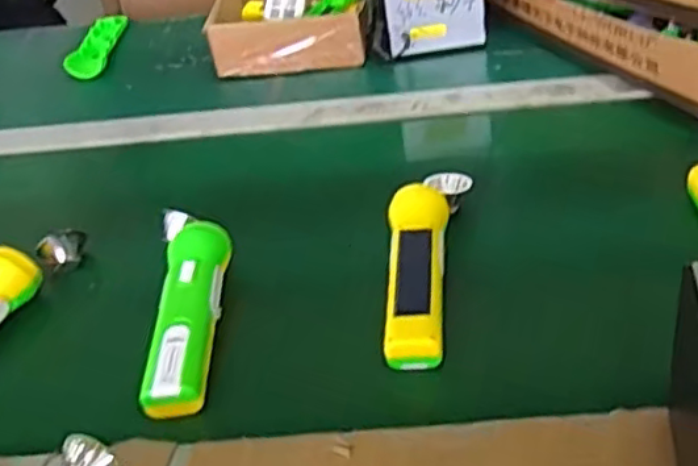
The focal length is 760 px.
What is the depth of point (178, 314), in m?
0.588
